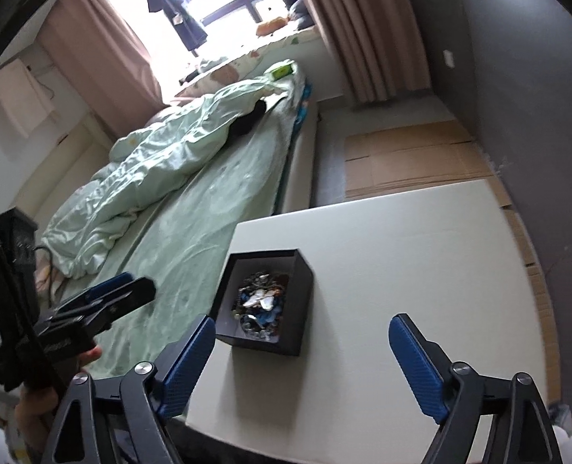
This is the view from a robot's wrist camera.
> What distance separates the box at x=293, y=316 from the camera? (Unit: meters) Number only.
0.252
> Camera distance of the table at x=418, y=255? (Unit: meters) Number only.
0.262
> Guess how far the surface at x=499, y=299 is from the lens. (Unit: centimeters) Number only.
18.1
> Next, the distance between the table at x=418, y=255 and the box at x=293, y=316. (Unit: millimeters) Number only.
161
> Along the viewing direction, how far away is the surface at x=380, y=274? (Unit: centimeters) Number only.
27.3
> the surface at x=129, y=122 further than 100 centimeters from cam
yes
